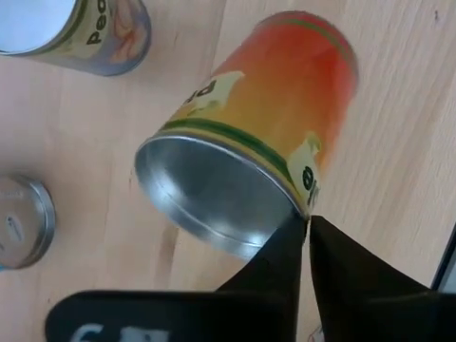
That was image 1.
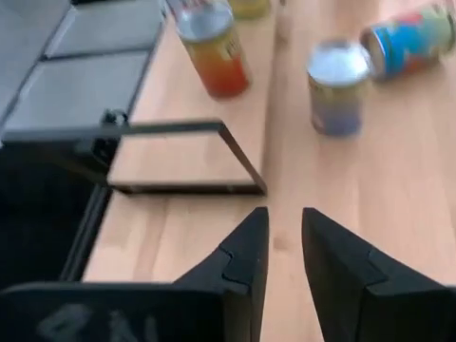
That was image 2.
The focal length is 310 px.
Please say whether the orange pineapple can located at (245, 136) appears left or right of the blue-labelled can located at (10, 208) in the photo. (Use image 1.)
right
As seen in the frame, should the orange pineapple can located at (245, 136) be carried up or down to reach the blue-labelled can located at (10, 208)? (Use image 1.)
down
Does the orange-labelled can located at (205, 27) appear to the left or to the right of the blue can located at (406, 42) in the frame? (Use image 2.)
left
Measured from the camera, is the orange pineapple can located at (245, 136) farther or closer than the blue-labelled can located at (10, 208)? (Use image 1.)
closer
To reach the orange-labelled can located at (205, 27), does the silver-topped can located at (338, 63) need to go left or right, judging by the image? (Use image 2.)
left
